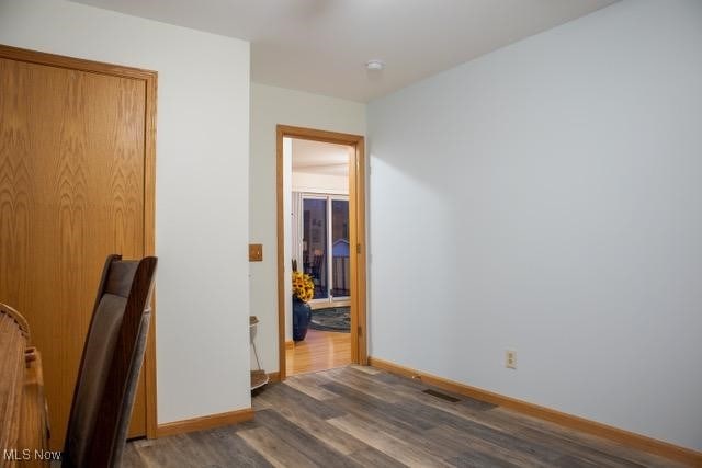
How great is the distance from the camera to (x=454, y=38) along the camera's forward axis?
2955 millimetres

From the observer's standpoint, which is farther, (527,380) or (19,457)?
(527,380)

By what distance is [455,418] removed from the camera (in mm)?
2879

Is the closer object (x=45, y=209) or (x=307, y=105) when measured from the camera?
(x=45, y=209)

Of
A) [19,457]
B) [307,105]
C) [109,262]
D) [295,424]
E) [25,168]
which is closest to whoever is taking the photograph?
[19,457]

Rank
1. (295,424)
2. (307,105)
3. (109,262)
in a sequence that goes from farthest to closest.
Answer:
(307,105) > (295,424) > (109,262)

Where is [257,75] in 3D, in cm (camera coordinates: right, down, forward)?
(-73, -124, 358)

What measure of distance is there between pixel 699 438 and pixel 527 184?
1602mm

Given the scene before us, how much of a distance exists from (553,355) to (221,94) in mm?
2613

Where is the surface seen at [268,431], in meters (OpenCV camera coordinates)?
(-0.49, 1.17, 2.72)

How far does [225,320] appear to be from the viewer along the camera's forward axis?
287cm

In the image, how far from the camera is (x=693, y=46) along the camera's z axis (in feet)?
7.34

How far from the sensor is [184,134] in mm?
2777

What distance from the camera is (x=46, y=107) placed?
242cm

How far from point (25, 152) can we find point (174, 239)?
0.85 m

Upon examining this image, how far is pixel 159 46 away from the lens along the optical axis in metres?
2.73

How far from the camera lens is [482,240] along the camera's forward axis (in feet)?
10.7

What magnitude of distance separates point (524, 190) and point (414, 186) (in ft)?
3.39

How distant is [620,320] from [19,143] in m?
3.30

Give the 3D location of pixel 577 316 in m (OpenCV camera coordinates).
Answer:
(1.32, 0.48, 2.68)

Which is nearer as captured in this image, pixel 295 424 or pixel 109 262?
pixel 109 262

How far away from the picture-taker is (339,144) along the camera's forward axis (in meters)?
4.29

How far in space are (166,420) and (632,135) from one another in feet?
9.98
